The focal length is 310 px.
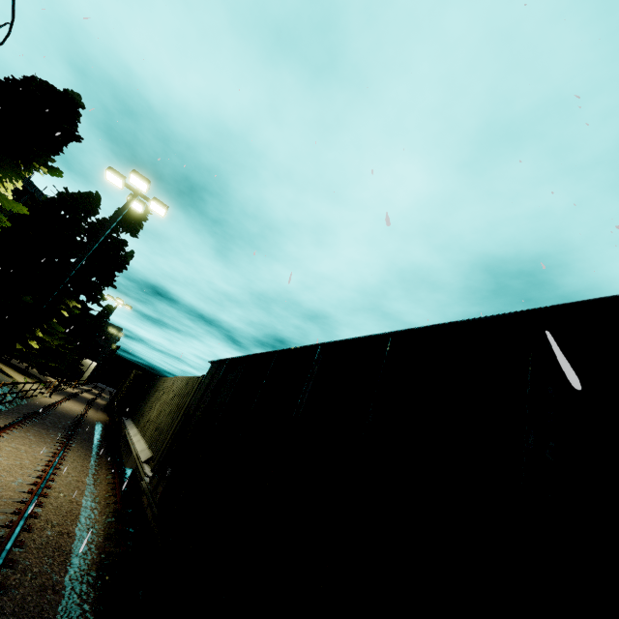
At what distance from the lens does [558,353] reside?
1.12 meters

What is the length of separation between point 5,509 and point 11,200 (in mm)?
8095

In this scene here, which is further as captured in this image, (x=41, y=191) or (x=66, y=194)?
(x=41, y=191)

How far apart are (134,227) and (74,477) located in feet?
84.1

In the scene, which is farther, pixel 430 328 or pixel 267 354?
pixel 267 354

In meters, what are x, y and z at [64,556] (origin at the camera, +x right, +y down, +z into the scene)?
(-4.66, 4.70, 5.88)

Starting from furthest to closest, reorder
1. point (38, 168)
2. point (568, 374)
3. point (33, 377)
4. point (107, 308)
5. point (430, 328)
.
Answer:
point (107, 308) > point (33, 377) > point (38, 168) > point (430, 328) > point (568, 374)

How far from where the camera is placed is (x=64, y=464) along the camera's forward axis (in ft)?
35.2

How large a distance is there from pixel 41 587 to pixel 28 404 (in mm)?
20082

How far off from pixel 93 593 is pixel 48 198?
2017cm

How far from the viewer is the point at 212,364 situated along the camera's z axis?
7750 millimetres

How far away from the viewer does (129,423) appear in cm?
1534

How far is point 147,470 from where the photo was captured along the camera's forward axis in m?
7.79

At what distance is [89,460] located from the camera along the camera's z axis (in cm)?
1292

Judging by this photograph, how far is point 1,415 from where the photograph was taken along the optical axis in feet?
46.5

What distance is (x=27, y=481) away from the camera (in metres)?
8.23

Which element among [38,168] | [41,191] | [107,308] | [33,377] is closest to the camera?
[38,168]

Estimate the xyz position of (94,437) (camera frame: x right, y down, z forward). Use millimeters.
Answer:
(-12570, 7485, 18078)

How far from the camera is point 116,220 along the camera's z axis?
1188cm

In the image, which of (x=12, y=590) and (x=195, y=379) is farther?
(x=195, y=379)

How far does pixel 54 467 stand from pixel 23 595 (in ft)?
22.2

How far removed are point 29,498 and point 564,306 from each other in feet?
35.0

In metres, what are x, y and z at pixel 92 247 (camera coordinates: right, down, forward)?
(-7.92, -2.28, 11.29)
